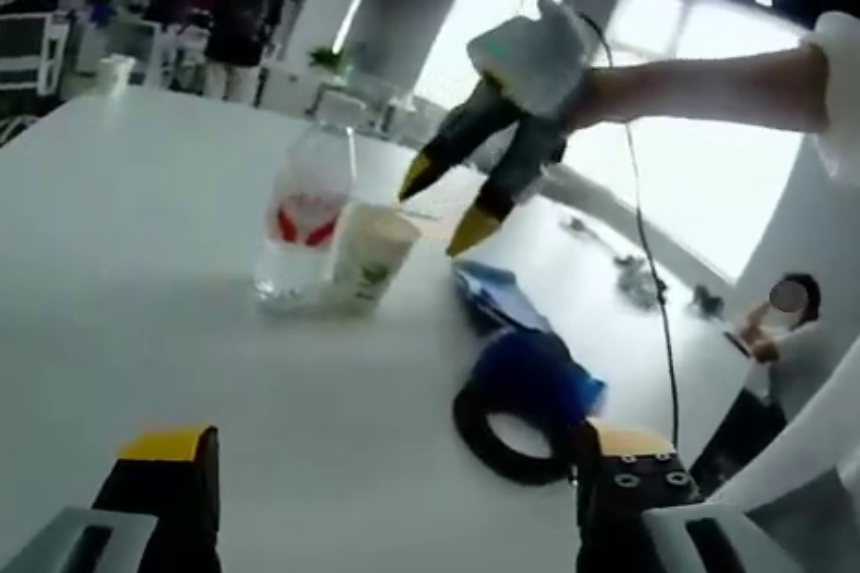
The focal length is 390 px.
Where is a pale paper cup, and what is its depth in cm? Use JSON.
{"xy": [378, 237], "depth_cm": 32.5}
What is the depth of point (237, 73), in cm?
241.5
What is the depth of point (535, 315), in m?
0.473
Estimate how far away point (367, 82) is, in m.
3.212
